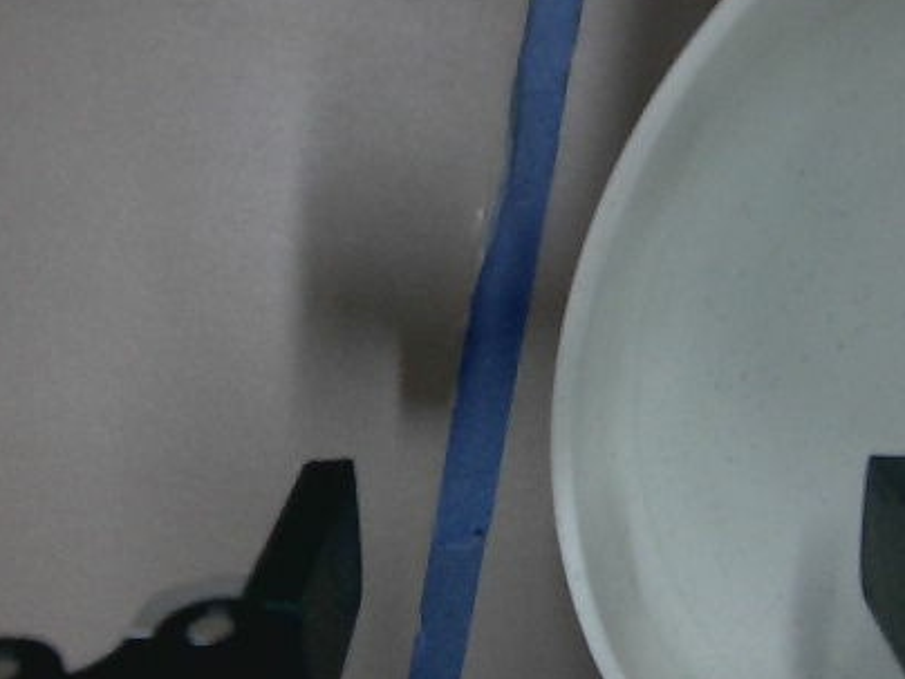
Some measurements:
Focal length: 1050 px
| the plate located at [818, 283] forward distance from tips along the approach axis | 0.033 m |
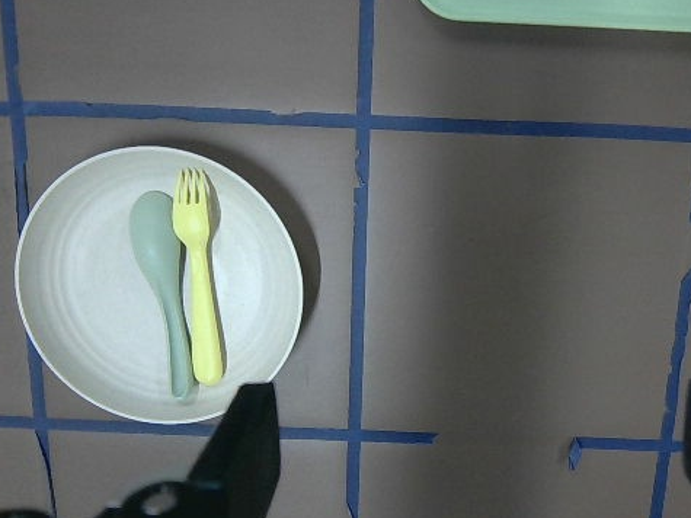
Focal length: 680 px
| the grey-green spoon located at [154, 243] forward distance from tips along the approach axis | 0.299 m |
